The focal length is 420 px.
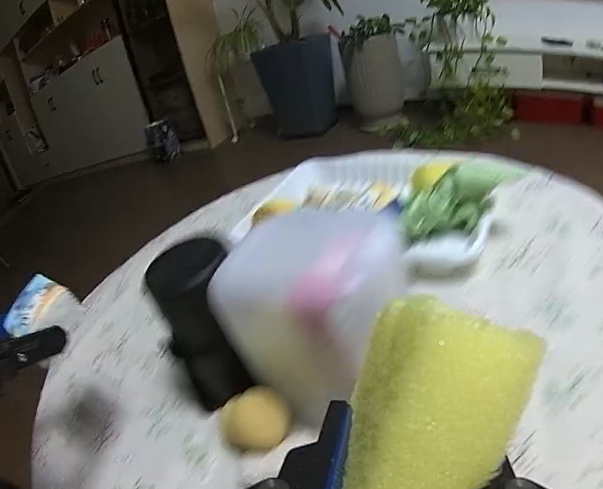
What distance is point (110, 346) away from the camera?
41.6cm

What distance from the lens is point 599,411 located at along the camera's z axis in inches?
7.87

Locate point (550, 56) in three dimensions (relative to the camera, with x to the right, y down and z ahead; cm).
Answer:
(111.1, -96.4, 157.5)

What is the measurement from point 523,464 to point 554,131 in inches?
72.89

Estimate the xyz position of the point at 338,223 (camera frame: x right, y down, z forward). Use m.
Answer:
(0.022, -0.012, 0.241)

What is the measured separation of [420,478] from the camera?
0.076m

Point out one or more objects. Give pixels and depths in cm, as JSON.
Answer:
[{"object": "black canister", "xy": [190, 306], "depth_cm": 26.4}, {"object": "yellow gourd-shaped sponge", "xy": [439, 430], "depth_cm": 7.7}, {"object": "frosted plastic box", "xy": [311, 312], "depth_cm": 19.9}]

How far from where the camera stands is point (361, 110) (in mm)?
1973

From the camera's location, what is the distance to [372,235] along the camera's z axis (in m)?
0.221

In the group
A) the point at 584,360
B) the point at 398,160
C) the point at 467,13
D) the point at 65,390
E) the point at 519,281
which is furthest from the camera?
the point at 467,13

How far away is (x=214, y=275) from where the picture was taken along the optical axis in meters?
0.239

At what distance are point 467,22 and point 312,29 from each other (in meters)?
0.849

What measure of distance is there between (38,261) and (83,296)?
920 mm

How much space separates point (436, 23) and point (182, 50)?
146.8cm

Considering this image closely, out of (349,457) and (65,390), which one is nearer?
(349,457)

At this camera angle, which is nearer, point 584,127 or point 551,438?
point 551,438

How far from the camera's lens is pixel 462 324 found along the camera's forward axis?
80 millimetres

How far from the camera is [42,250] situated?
2301 millimetres
